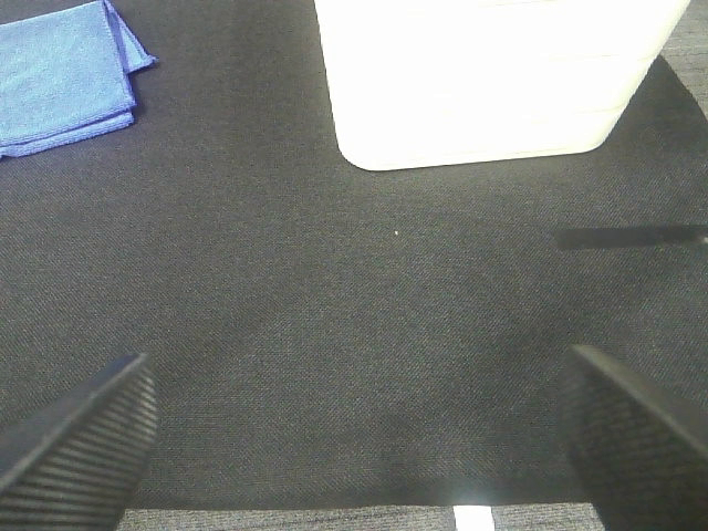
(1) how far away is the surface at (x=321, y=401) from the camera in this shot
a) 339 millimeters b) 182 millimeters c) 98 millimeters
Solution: a
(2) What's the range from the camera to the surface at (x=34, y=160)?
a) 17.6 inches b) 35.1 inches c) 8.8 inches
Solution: a
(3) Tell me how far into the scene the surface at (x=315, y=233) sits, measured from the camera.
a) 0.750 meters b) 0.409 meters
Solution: b
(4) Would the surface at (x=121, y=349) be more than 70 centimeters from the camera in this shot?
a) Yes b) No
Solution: b
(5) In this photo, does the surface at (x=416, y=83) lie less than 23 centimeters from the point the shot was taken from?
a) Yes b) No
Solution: b
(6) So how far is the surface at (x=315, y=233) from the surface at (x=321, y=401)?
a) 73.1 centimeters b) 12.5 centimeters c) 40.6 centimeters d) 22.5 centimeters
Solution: b
